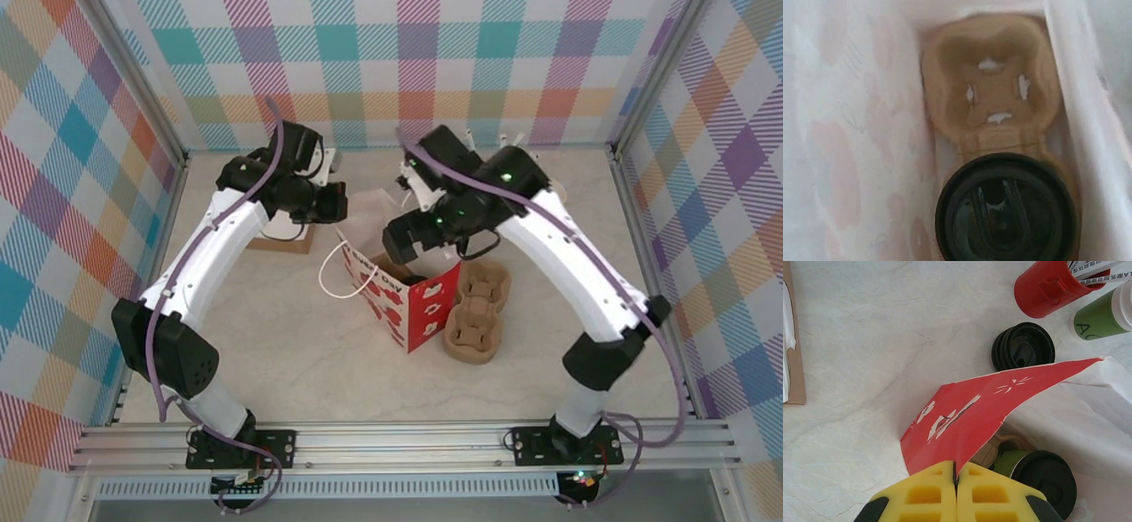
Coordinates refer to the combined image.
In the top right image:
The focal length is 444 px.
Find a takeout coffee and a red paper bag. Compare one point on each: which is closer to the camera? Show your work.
Takeout coffee: at (1005, 224), depth ≈ 27.0 cm
Red paper bag: at (809, 172), depth ≈ 19.0 cm
Depths: 19.0 < 27.0
Closer to the camera: red paper bag
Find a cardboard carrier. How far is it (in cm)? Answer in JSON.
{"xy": [989, 81], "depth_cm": 39.1}
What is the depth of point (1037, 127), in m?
0.354
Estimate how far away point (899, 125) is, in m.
0.308
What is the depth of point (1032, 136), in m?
0.354
